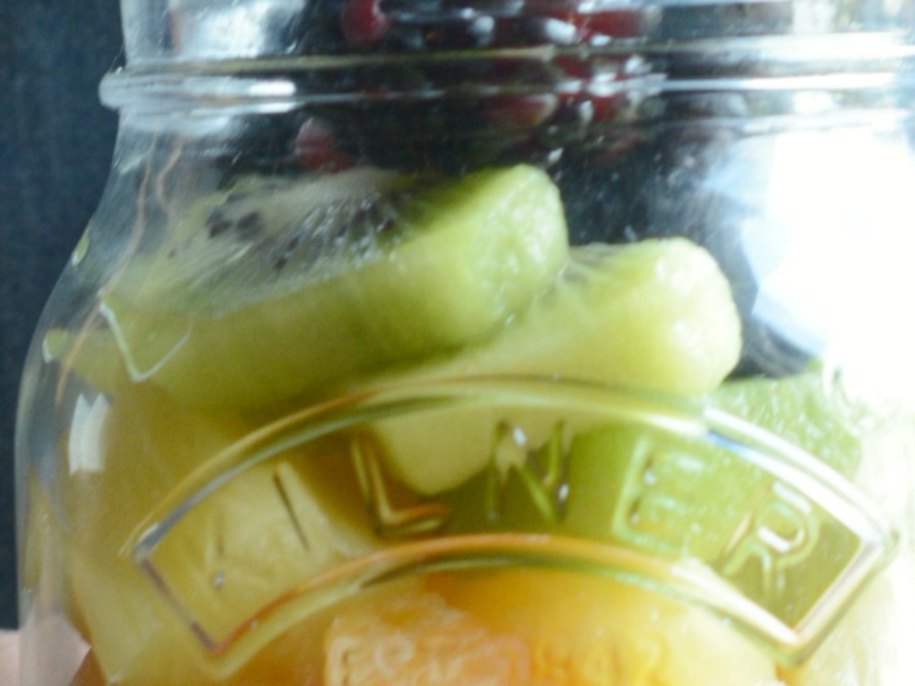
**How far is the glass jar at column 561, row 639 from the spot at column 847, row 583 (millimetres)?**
27

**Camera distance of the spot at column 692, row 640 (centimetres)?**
30.0

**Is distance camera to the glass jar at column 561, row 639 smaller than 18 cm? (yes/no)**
no

